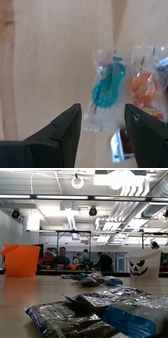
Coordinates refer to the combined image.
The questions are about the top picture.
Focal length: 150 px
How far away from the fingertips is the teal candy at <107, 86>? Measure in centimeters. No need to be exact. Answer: Something like 4 centimetres.
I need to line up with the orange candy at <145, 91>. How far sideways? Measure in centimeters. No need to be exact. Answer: Close to 4 centimetres right.
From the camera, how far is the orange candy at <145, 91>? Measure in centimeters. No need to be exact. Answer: 15 centimetres.
